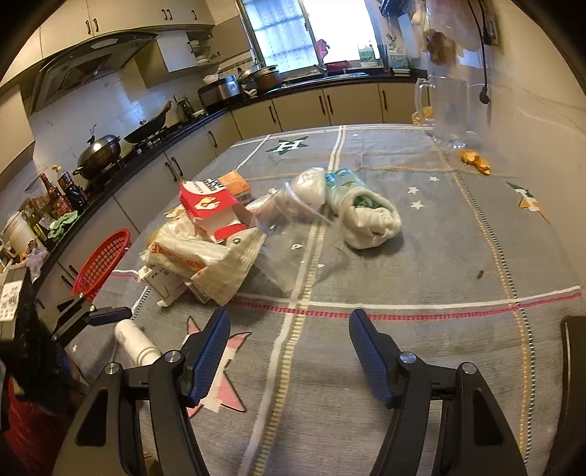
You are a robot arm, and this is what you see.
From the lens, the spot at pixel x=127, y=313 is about 19.5 cm away.
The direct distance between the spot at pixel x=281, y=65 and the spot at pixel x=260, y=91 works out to 44.0 cm.
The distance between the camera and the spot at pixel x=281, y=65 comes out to 158.8 cm.
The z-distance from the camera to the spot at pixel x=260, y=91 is 155.9 cm.
